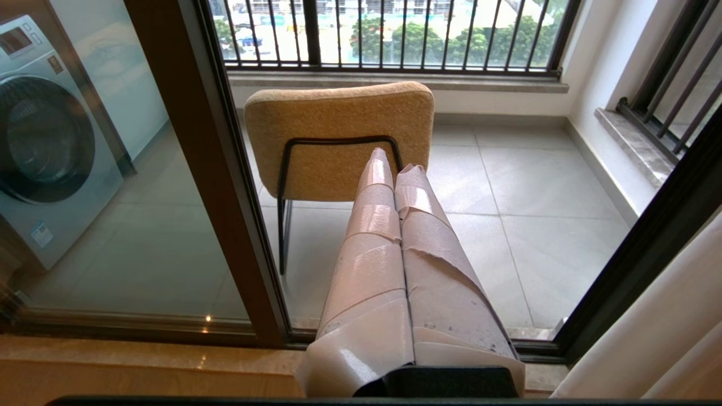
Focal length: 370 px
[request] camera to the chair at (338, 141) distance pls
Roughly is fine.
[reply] Close to 1.12 m.
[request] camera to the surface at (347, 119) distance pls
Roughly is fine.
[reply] Close to 1.06 m.
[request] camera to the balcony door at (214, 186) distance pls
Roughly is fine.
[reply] Close to 0.79 m.
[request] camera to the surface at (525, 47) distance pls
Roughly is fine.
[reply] Close to 2.13 m.
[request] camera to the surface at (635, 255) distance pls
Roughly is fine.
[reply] Close to 0.85 m.
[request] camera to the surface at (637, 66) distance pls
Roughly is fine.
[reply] Close to 1.69 m.
